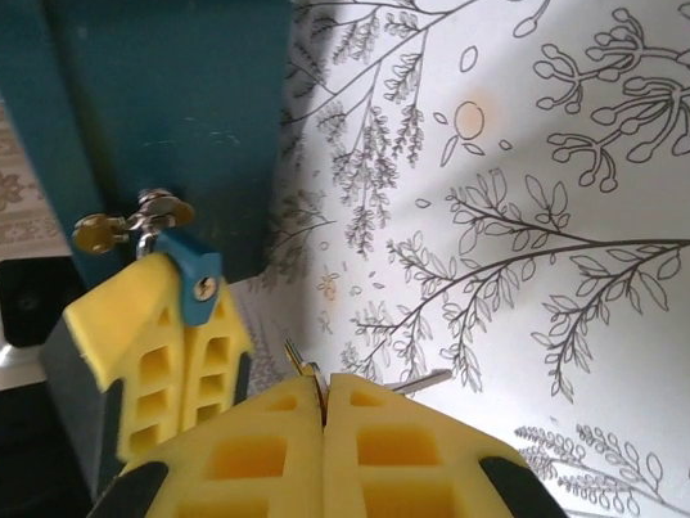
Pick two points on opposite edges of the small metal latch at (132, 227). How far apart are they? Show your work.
Actual span ≈ 3.6 cm
Edges: (83, 249), (186, 204)
Span in the image = √((186 - 83)² + (249 - 204)²) = 112 px
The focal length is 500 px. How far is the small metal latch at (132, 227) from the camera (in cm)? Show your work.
Depth = focal length × actual span / span in the image = 500 × 3.6 / 112 = 16.1 cm
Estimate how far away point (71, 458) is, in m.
0.165
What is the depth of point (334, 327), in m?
0.193
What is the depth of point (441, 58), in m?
0.121
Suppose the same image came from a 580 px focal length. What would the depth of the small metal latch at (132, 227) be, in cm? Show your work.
Depth = focal length × actual span / span in the image = 580 × 3.6 / 112 = 18.6 cm
